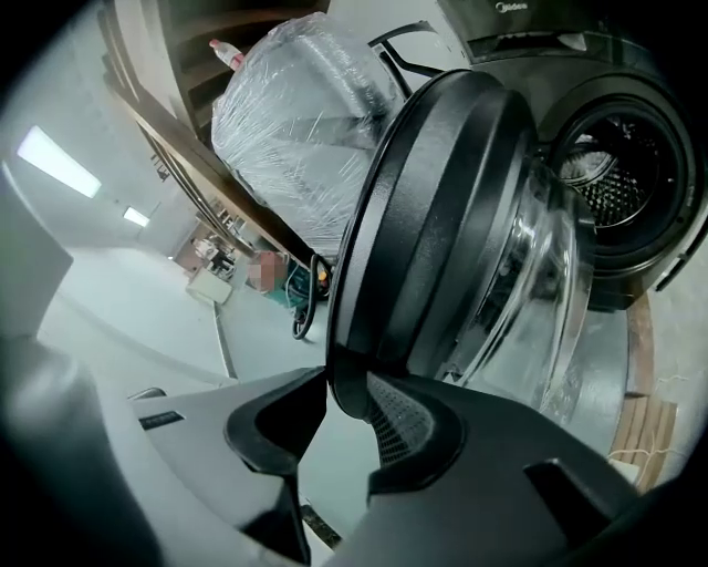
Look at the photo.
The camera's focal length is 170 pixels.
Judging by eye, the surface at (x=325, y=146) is three hundred eighty-seven millimetres from the camera.
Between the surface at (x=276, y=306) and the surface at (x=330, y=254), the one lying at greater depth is the surface at (x=276, y=306).
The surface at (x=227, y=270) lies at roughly three thousand four hundred eighteen millimetres from the camera.
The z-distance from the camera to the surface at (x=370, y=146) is three hundred seventy-seven millimetres.
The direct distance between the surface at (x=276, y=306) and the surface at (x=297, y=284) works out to six hundred eighteen millimetres.
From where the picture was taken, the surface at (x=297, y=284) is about one thousand eight millimetres away.
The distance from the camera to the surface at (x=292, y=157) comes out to four hundred thirty-five millimetres.
